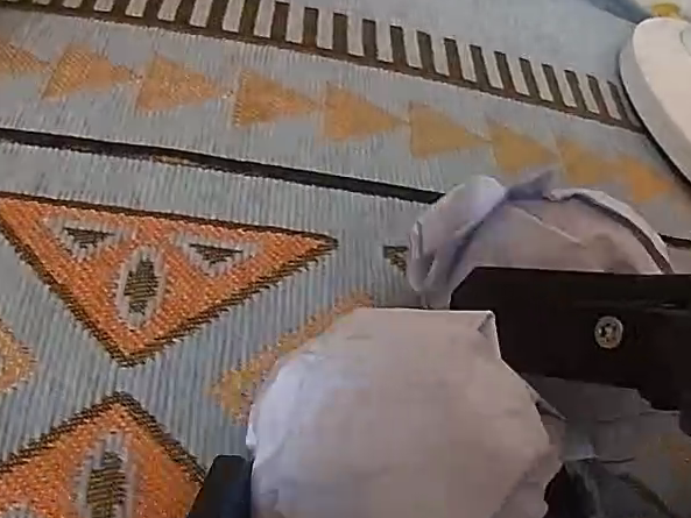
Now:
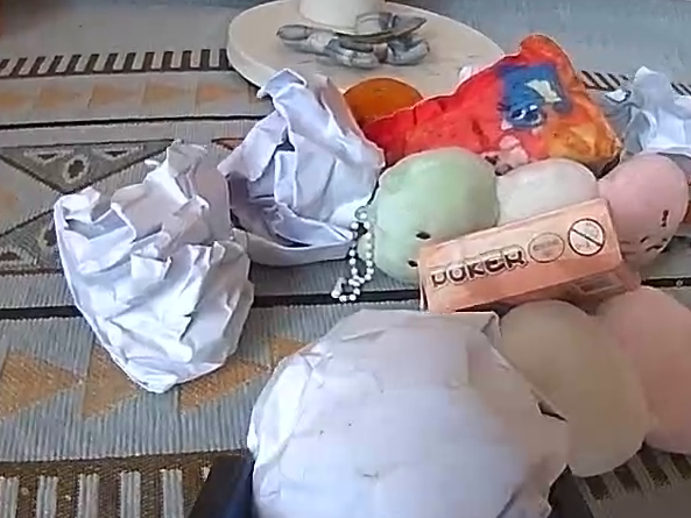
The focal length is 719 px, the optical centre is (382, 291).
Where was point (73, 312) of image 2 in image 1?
out of view
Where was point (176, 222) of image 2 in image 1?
out of view
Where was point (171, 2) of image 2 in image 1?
out of view
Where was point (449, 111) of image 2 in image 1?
out of view
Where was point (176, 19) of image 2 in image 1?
out of view
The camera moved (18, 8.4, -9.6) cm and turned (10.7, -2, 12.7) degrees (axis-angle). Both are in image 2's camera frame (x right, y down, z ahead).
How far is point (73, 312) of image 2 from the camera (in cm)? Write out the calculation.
Match in image 1: out of view, so can't triangulate
Depth: about 21.0 cm
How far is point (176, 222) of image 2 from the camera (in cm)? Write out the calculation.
Match in image 1: out of view, so can't triangulate
Depth: about 17.8 cm
